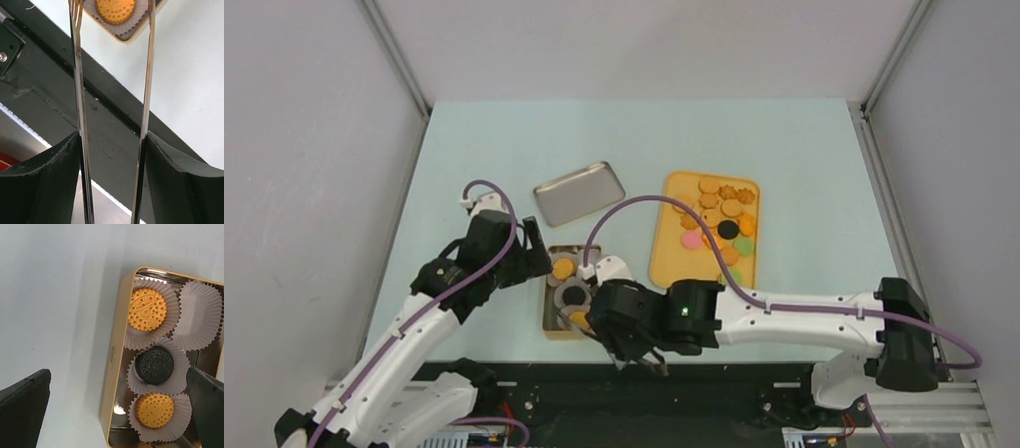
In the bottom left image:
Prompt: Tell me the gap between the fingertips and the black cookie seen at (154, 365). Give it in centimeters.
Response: 13.2 cm

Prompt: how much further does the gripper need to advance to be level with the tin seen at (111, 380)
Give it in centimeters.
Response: 5.1 cm

